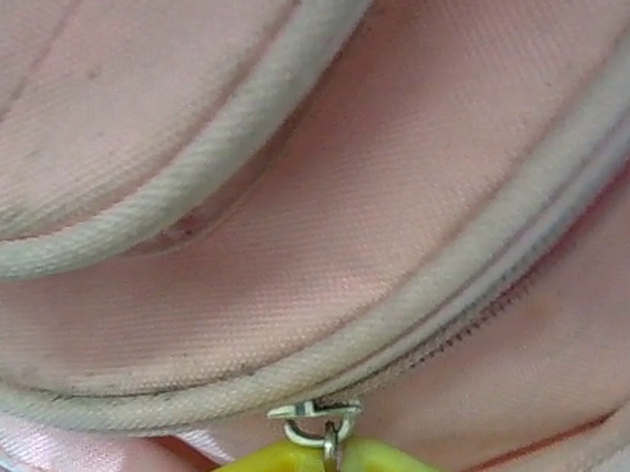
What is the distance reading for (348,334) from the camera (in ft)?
0.307

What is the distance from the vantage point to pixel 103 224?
0.301 ft

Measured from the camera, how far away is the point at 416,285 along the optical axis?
0.091m

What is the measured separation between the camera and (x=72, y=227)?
0.093 m

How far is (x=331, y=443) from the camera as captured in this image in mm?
86
